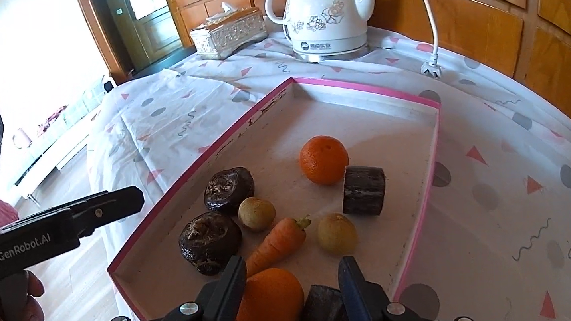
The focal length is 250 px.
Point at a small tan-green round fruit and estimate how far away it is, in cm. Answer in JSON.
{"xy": [336, 231], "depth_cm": 15.1}
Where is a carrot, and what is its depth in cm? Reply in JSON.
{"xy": [287, 237], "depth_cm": 15.6}
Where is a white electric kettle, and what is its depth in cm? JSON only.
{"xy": [327, 15], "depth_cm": 31.7}
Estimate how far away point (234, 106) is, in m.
0.33
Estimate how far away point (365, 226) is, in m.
0.17
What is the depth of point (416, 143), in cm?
21.6
